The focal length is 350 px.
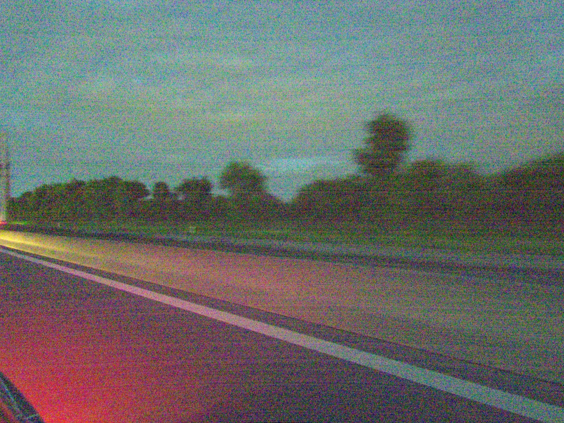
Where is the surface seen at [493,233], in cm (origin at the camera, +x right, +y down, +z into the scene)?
(1409, 146, 2343)

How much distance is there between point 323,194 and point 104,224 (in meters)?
51.8

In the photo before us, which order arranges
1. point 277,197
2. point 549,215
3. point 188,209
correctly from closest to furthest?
point 549,215 < point 277,197 < point 188,209

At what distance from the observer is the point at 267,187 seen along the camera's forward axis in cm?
4385

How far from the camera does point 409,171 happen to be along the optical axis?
2841 centimetres

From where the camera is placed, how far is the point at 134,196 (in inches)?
2536

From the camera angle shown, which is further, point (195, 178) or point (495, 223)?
point (195, 178)

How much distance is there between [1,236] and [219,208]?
26.5 meters

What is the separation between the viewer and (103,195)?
69.0 meters

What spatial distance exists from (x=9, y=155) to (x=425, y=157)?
106ft

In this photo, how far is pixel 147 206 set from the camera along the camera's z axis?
57537mm

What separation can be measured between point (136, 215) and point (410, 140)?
49.0 metres

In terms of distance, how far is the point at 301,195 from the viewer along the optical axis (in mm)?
35582

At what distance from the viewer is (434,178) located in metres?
27.5

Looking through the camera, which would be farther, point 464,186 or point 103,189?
point 103,189

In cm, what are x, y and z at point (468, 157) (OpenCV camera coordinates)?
(1382, -393, 2607)

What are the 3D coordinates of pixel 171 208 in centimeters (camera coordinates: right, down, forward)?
(-1628, -39, 5206)

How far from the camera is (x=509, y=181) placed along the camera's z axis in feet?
78.0

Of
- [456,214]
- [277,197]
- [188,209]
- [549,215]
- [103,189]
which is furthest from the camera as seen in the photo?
[103,189]

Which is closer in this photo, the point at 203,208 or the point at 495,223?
the point at 495,223

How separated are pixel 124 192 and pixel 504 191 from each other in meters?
59.0

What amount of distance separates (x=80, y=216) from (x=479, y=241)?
8139cm

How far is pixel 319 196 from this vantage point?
3391 centimetres
